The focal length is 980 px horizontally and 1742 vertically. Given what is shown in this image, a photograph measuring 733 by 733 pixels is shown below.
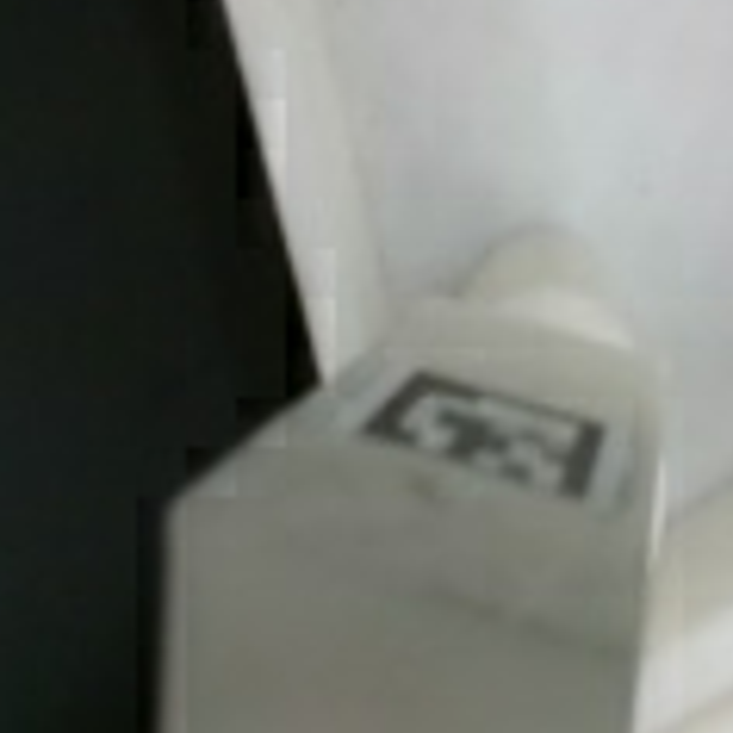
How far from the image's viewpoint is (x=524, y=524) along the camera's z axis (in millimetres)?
75

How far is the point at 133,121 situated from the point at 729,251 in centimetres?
9.6

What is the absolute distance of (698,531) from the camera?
152 mm

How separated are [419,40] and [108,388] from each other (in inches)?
2.41

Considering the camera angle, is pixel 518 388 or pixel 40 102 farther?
pixel 40 102

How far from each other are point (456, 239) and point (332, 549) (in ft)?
0.310

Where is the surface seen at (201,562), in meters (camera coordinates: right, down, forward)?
(-0.011, 0.007, 0.066)

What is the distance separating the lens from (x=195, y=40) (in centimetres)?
15.9

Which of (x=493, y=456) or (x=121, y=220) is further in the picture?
(x=121, y=220)

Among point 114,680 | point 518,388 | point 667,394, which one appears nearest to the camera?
point 518,388

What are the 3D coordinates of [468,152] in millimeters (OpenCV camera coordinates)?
(16, -19, 155)

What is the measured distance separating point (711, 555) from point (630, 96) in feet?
0.139

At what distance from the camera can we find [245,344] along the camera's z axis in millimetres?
166

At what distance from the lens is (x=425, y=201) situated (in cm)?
15.6

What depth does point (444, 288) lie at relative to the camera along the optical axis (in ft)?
0.517

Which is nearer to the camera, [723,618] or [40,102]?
[723,618]

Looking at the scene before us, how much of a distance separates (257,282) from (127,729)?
5.2 centimetres

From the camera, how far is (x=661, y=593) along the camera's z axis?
14.5 centimetres

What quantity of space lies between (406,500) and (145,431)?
103mm

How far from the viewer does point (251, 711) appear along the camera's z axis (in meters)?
0.067

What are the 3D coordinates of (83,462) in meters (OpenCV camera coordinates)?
(-0.047, 0.009, 0.172)

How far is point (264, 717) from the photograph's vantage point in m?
0.066

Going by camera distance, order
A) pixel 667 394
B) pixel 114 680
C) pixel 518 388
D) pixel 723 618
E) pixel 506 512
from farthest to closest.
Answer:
pixel 114 680 > pixel 667 394 > pixel 723 618 > pixel 518 388 > pixel 506 512
